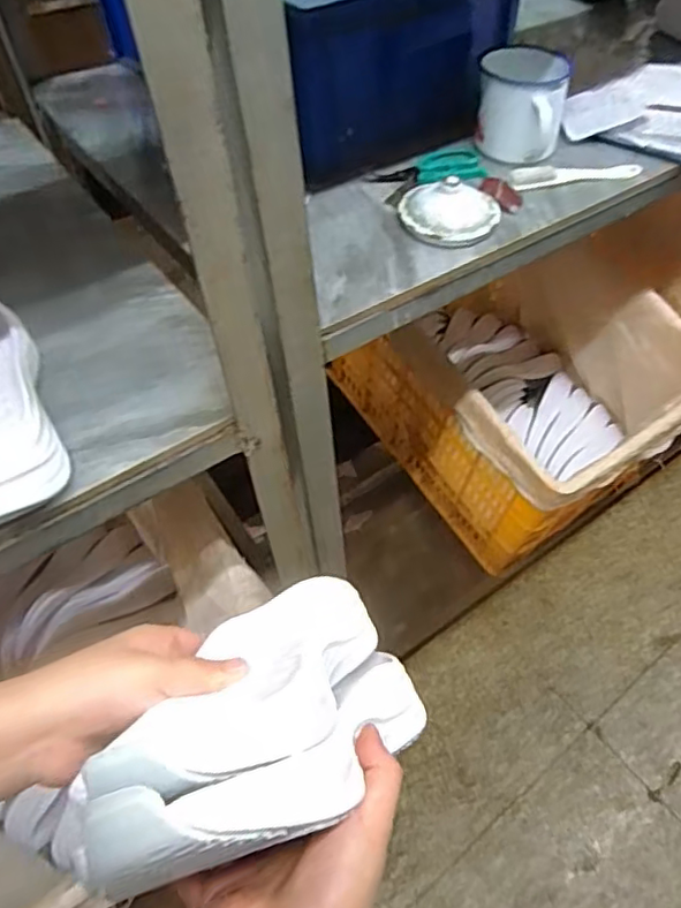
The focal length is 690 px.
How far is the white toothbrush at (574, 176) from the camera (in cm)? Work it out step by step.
Opposite edges: (506, 182), (641, 166)
Real size parallel to the image plane ≈ 15.6 cm
Size in pixels = √((641 − 506)² + (182 − 166)²) = 136 px
Depth = focal length × real size ÷ size in pixels = 690 × 15.6 ÷ 136 = 79.1 cm
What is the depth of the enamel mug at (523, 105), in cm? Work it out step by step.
Opposite edges: (523, 45), (523, 166)
Real size parallel to the image plane ≈ 14.0 cm
Size in pixels = 166 − 45 = 121 px
Depth = focal length × real size ÷ size in pixels = 690 × 14.0 ÷ 121 = 79.8 cm
